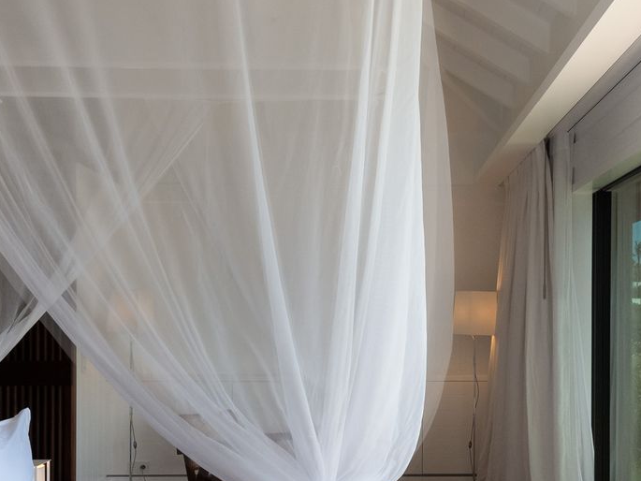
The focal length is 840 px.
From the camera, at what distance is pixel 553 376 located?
476 cm

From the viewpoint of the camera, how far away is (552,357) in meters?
4.80

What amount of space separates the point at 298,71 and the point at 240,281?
0.36 meters

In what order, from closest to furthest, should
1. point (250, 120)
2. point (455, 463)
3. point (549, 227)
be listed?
point (250, 120) → point (549, 227) → point (455, 463)

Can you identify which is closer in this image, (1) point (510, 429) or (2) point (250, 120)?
(2) point (250, 120)

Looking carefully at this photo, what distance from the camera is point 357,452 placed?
159cm

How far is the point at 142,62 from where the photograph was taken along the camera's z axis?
4.82 ft

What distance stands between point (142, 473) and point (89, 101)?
4265 mm

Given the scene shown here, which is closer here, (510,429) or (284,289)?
(284,289)

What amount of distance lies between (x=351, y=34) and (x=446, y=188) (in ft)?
1.89

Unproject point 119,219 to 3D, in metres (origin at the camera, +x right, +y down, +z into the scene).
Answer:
(-0.33, -0.03, 1.50)

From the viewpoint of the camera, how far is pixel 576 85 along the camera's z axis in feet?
12.4

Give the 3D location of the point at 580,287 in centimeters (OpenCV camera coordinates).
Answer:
(157, 29, 491)

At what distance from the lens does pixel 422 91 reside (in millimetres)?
1885

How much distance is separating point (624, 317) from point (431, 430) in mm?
2348

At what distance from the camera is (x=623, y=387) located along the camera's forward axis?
4.48 meters

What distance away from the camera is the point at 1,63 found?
151cm

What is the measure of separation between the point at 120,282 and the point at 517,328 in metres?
4.16

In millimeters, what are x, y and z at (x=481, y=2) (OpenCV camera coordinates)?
(782, -1110, 4065)

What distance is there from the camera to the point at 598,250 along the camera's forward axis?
4956 millimetres

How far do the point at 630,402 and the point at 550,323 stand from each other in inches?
27.8

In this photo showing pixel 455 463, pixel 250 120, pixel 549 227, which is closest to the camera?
pixel 250 120
